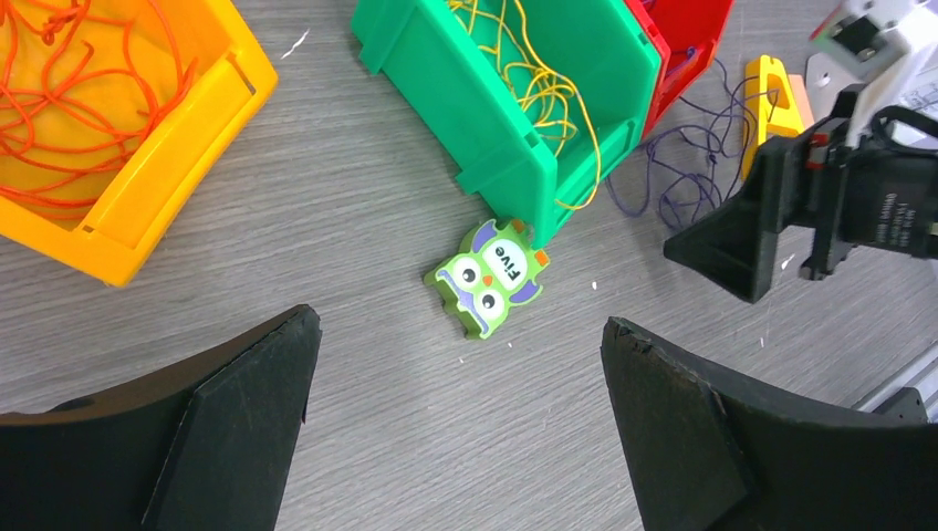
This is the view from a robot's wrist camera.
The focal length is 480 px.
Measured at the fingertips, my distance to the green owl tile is 5.0 inches.
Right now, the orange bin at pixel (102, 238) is 5.5 inches from the gripper tips.
